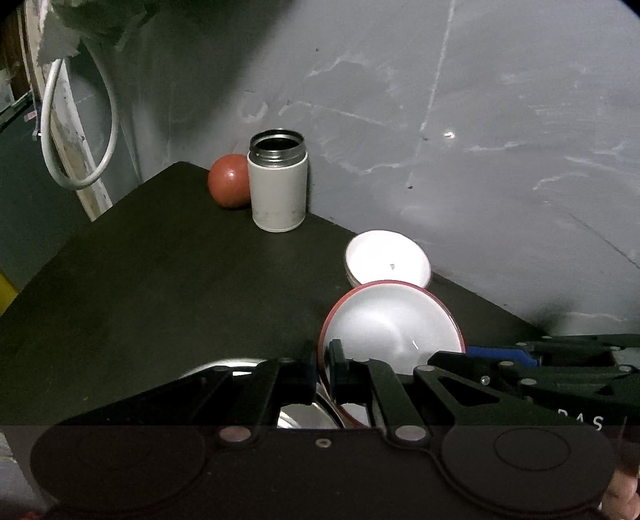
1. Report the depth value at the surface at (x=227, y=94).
about 31.9 cm
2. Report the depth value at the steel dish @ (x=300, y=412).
about 20.8 cm
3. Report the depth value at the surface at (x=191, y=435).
about 5.1 cm
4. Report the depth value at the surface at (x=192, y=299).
about 29.0 cm
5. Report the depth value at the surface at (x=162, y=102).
about 38.8 cm
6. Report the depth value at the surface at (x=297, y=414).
about 20.8 cm
